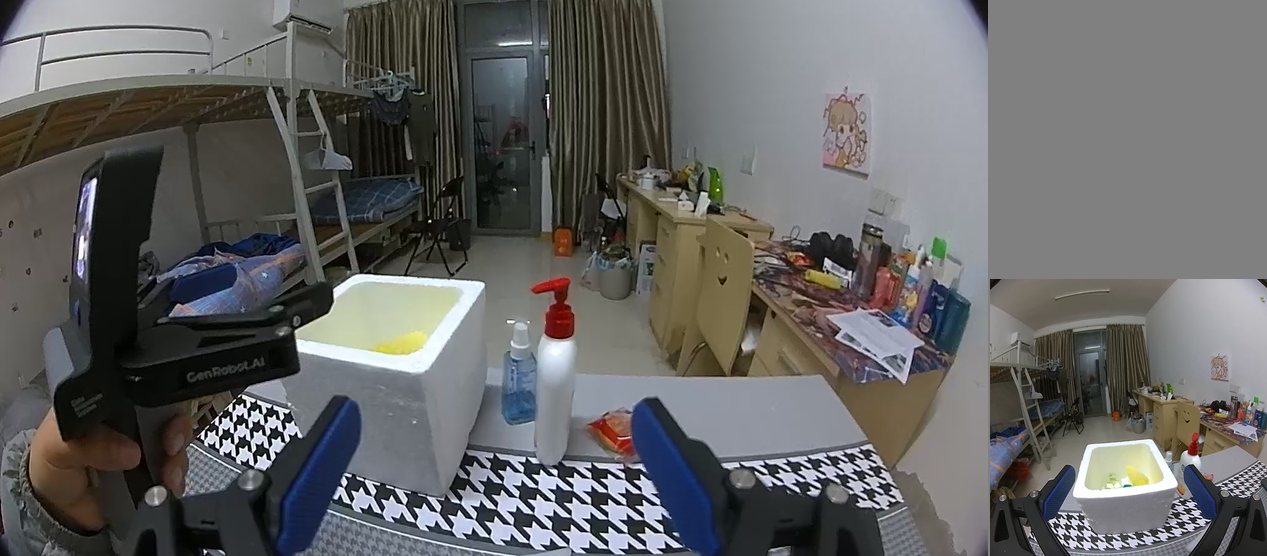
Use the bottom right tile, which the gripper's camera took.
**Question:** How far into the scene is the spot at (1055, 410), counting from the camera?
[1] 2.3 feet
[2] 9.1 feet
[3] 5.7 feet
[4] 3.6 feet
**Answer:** 2

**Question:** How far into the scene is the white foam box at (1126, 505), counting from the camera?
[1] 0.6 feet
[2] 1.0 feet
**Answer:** 1

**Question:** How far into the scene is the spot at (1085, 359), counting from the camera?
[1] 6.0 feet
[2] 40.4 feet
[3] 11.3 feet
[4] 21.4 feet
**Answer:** 3

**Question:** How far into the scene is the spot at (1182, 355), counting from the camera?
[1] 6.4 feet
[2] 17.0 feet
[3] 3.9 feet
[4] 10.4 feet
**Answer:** 1

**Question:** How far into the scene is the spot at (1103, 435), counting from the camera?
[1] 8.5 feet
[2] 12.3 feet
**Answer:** 1

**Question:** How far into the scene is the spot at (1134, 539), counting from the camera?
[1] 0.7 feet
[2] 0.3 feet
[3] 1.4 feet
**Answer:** 1

